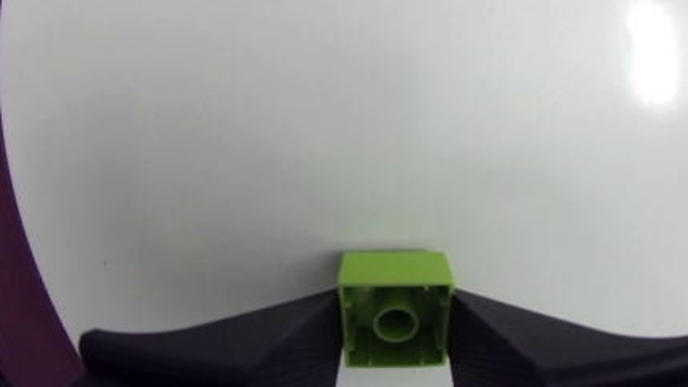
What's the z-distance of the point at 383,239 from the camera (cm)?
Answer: 11.5
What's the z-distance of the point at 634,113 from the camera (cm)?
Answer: 9.3
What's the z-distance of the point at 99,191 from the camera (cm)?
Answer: 12.3
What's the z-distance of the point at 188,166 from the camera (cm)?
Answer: 11.5
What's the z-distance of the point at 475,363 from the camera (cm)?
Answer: 6.9
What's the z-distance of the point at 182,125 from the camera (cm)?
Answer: 11.1
